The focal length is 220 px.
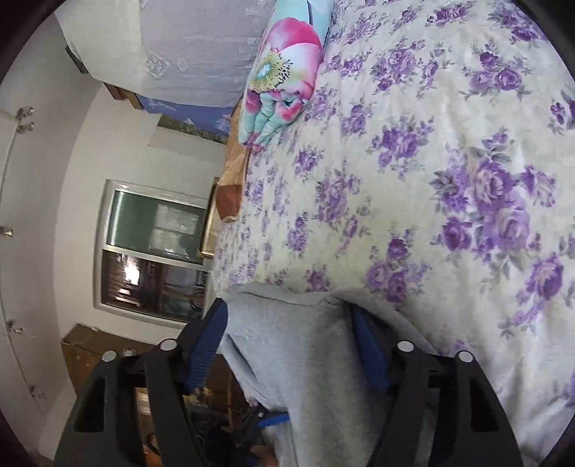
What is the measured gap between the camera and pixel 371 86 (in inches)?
7.37

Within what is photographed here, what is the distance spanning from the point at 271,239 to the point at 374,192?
0.752 feet

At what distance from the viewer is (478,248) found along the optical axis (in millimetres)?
85

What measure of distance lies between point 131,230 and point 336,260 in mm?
1935

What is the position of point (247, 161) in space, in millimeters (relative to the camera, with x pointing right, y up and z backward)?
(-143, 291, -726)

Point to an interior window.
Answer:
(155, 247)

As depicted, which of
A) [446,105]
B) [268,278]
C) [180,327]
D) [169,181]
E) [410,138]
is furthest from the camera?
[180,327]

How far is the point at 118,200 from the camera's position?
1.45m

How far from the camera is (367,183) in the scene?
187mm

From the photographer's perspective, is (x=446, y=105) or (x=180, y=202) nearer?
(x=446, y=105)

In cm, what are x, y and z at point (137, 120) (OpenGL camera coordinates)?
(-127.4, 104.8, -132.2)

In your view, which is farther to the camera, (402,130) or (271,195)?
(271,195)

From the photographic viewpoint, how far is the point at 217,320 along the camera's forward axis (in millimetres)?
102

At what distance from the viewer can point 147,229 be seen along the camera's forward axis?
1602 millimetres

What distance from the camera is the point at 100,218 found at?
4.582 ft

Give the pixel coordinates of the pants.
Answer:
(298, 352)

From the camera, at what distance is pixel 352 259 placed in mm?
190

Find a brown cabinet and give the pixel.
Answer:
(93,355)

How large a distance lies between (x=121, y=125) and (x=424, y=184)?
2.15m

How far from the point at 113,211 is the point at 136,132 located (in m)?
0.69
